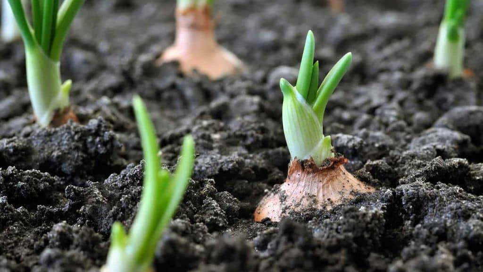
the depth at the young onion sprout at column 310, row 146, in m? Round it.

Estimated at 0.31 m.

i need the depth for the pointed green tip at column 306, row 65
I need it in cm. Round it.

Close to 30 cm.

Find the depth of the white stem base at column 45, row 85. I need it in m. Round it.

The depth is 0.36 m.

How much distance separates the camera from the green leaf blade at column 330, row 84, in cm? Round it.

31 cm.

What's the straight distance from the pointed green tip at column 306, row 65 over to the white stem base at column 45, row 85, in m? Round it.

Straight line: 0.12 m.

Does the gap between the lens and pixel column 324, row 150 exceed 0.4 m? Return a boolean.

False

